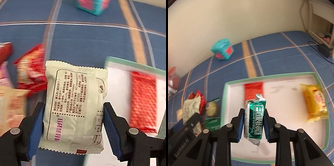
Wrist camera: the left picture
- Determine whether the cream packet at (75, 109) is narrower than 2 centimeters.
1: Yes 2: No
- 2
